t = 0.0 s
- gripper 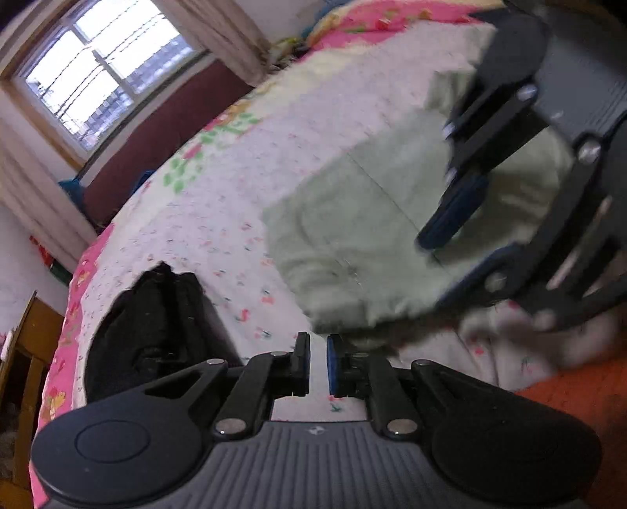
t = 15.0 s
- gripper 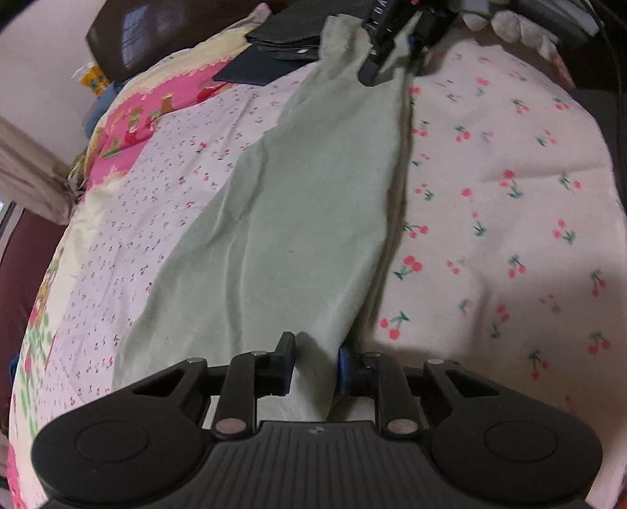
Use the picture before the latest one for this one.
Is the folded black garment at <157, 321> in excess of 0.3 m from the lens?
No.
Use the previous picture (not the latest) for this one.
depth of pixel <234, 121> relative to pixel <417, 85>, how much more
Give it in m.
0.431 m.
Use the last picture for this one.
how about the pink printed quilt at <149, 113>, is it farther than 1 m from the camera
No.
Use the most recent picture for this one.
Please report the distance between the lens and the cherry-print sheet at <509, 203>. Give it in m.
0.135 m.
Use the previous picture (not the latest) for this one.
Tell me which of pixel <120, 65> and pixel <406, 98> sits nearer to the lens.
Pixel <406, 98>.
